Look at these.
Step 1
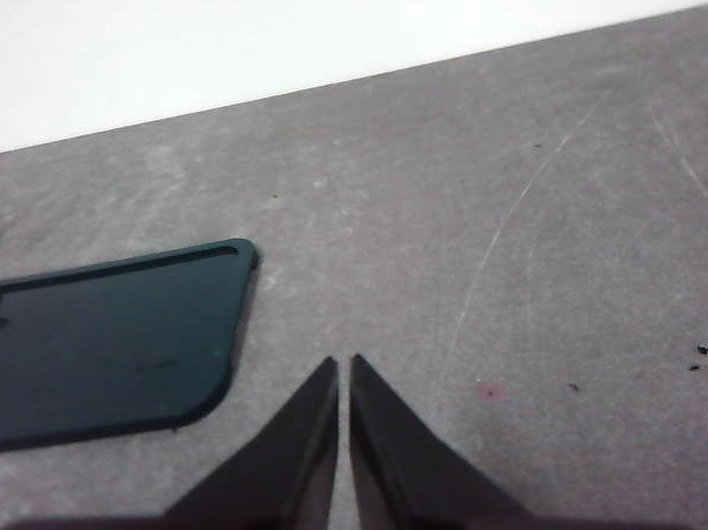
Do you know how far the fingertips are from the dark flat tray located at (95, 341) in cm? 27.0
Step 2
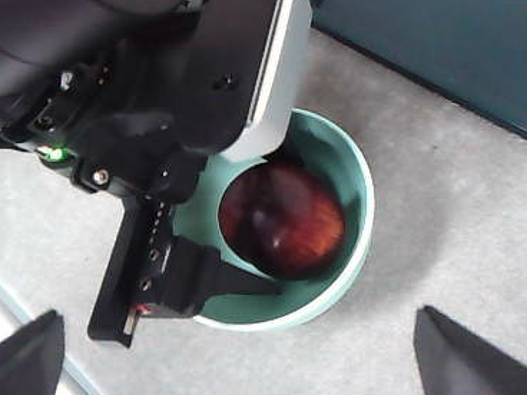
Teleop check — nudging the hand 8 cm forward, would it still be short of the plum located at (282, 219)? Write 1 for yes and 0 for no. 1
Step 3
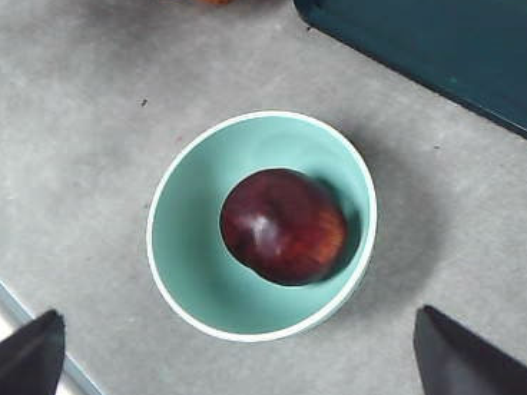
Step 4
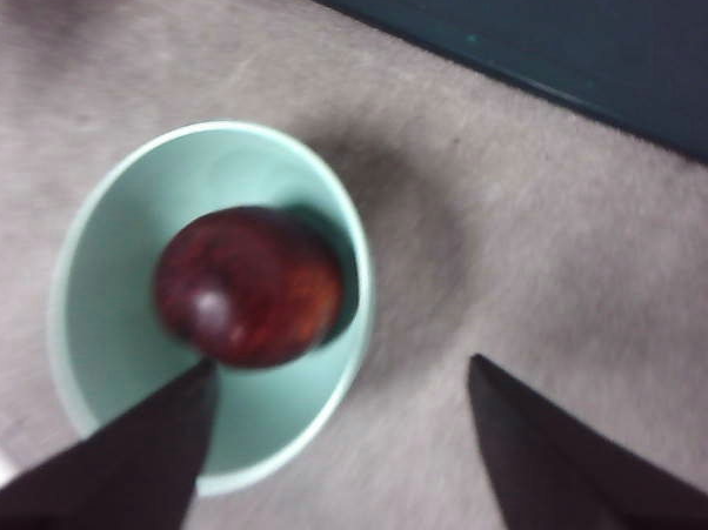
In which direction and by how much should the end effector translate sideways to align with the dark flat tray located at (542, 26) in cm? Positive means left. -7.6
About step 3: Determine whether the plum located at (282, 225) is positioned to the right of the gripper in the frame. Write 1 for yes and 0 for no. 1
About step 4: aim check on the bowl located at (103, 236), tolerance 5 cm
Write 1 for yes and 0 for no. 0
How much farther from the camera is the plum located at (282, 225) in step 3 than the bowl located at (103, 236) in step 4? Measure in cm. 12.0
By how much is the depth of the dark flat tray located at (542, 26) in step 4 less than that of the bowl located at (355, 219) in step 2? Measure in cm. 11.5
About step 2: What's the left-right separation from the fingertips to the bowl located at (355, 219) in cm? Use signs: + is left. -5.7
